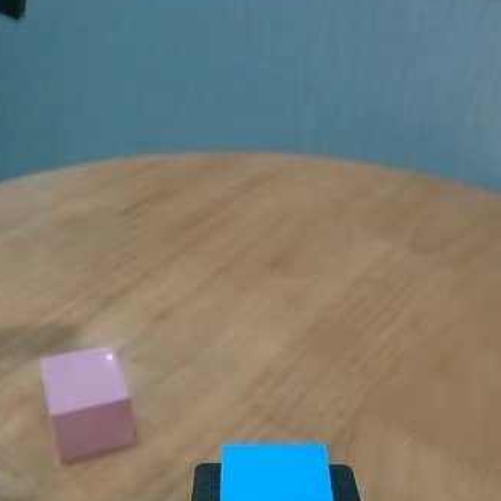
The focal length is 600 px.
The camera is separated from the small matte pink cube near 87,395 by 22.5 cm.
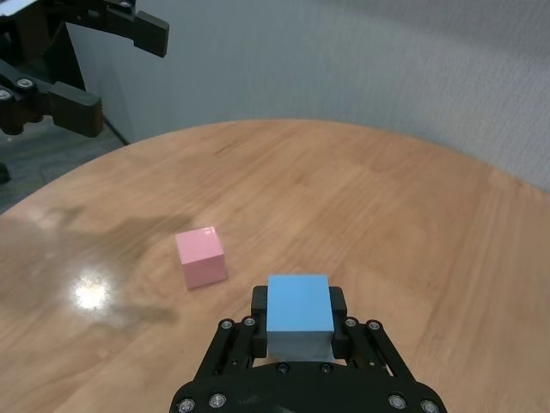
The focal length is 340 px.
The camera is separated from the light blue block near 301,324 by 13.9 cm.
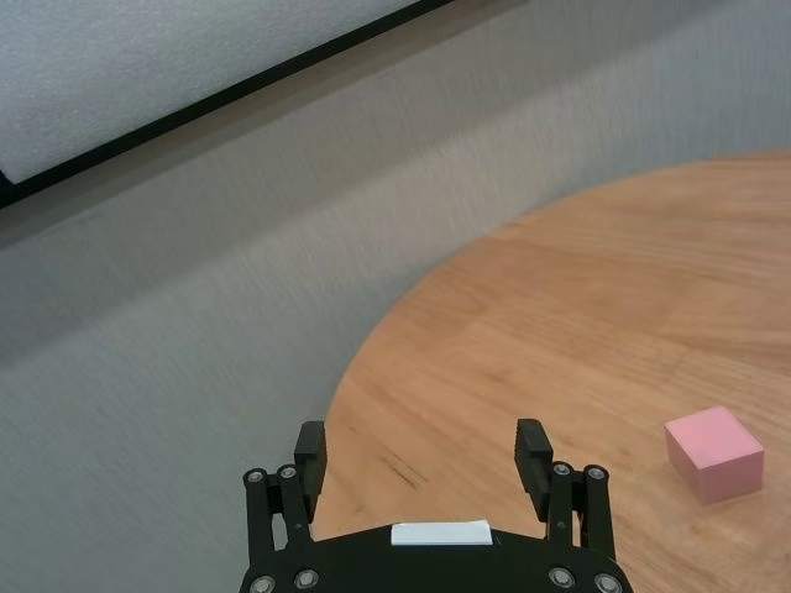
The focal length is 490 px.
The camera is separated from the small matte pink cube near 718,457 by 22.6 cm.
